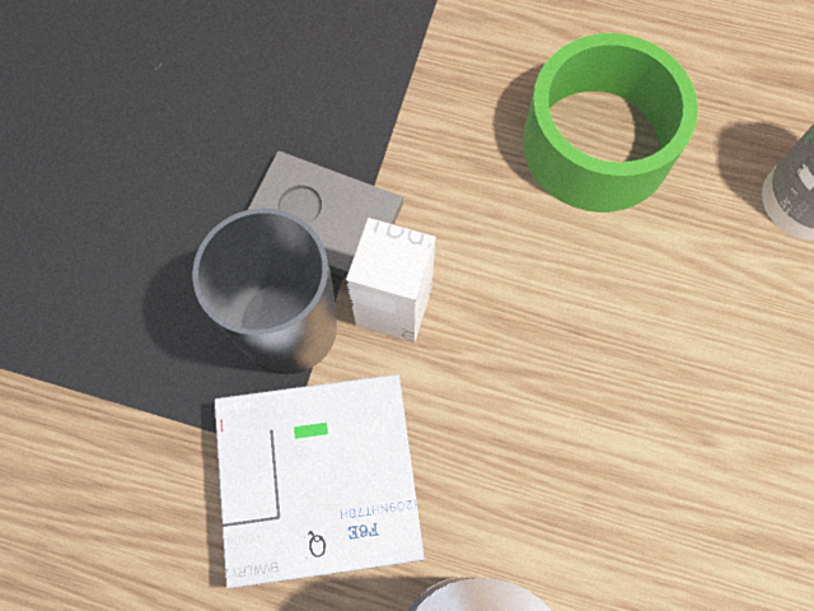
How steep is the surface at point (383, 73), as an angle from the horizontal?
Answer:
about 0°
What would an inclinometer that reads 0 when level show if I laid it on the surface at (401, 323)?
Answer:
about 90°
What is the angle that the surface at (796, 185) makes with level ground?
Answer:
about 90°
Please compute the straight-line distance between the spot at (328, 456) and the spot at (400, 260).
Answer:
about 10.8 cm
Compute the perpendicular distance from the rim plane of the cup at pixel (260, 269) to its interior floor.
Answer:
about 8.6 cm
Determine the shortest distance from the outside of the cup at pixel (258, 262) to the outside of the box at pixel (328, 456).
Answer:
about 1.3 cm
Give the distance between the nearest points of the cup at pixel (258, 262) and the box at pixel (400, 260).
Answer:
about 0.8 cm
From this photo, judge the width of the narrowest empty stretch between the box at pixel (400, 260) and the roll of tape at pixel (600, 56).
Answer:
about 9.4 cm
